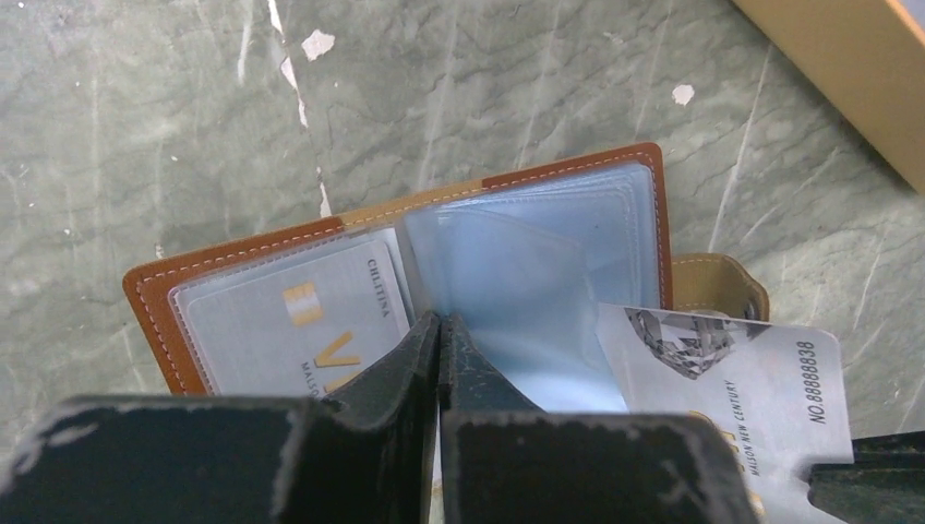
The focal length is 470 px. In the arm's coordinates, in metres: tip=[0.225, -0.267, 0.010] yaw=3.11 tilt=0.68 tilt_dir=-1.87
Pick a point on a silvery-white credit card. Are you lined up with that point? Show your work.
Silvery-white credit card: pixel (293, 328)
Spot straight below the gripper: (439, 314)
Gap right in the picture ≈ -0.044 m
Gap up in the picture ≈ 0.004 m
Picture right, in the arm's axes = (cos(yaw), sin(yaw)) = (cos(3.11), sin(3.11)) = (-1.000, 0.032)
Picture up, in the arm's axes = (-sin(yaw), cos(yaw)) = (-0.032, -1.000)
Move = gap right * picture right + gap up * picture up = -0.044 * (-1.000, 0.032) + 0.004 * (-0.032, -1.000) = (0.044, -0.005) m
Target = tip + move = (0.225, -0.267) + (0.044, -0.005) = (0.269, -0.272) m
Length of the move = sqrt(0.044^2 + (-0.005)^2) = 0.044 m
Lined up (within 0.02 m)? 0.044 >= 0.02, so no
